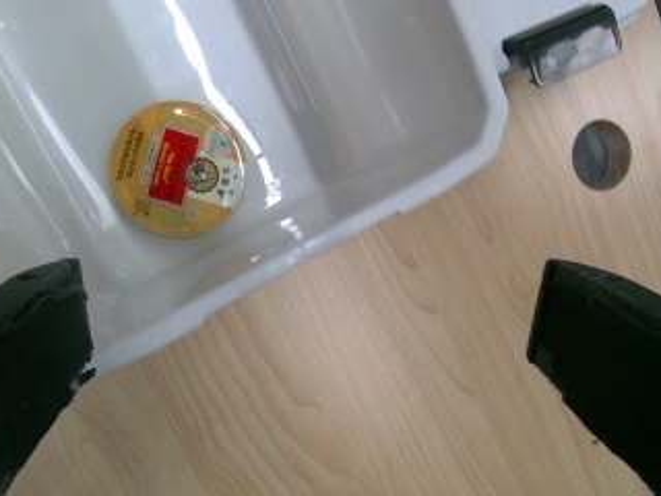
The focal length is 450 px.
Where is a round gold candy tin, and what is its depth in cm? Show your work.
Pixel: (176, 153)
Edge pixels: (171, 233), (183, 101)
Apparent size = sqrt((183 - 171)**2 + (233 - 101)**2) = 133 px
True size ~ 6.7 cm
Distance from the camera = focal length * true size / apparent size = 450 * 6.7 / 133 = 22.7 cm
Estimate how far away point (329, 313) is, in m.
0.277
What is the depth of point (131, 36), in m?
0.245
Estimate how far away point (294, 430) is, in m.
0.277
